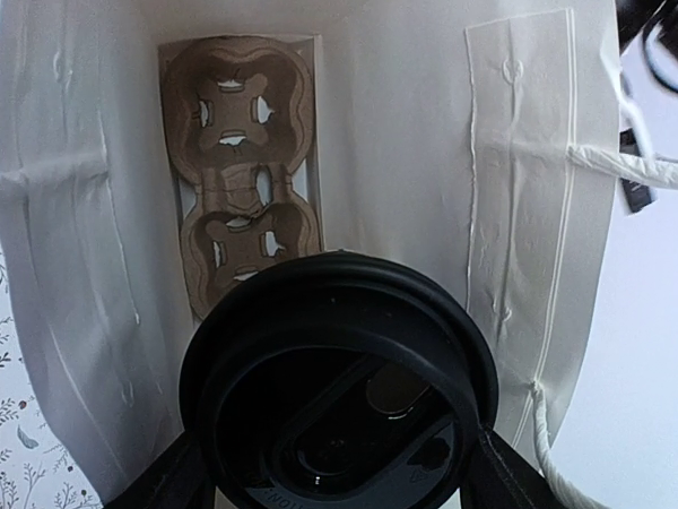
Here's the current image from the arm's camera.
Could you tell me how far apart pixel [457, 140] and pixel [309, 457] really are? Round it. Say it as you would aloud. twelve centimetres
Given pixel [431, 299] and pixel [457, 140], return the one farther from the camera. pixel [457, 140]
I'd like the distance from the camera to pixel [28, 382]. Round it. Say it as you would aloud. twenty-three centimetres
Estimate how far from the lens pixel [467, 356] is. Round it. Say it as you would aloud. nine centimetres
